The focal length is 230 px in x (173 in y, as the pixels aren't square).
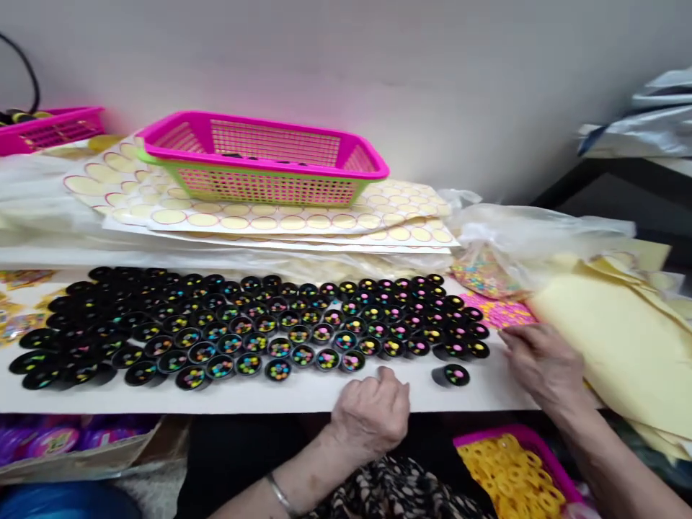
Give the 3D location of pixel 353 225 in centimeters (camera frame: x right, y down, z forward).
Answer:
(1.0, -7.6, 38.7)

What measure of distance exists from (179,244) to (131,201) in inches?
4.23

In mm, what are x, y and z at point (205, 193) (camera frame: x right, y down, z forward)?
(-222, -137, 336)

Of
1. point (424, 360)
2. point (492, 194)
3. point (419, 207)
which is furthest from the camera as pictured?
point (492, 194)

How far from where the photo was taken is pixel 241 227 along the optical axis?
33.2cm

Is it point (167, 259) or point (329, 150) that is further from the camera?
point (329, 150)

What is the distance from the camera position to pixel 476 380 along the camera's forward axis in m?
0.345

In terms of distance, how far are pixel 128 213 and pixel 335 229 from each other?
29.4cm

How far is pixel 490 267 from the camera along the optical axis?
1.540ft

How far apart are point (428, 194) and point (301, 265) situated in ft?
1.123

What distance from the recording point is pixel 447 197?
1.817 feet

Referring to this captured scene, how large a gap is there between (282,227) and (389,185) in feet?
0.946

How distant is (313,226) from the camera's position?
371mm

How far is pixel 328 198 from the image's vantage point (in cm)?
38.1

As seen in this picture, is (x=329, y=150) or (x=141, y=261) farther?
(x=329, y=150)

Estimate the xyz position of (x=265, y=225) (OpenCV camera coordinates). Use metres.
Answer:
(-0.128, -0.071, 0.349)

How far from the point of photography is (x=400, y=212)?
16.74 inches

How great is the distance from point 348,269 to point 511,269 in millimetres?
277

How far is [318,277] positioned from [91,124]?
0.566 m

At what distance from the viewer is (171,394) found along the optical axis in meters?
0.252

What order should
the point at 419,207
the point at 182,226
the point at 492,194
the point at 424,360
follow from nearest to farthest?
the point at 182,226 < the point at 424,360 < the point at 419,207 < the point at 492,194

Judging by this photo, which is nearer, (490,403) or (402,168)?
(490,403)

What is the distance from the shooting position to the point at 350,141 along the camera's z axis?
46.6cm
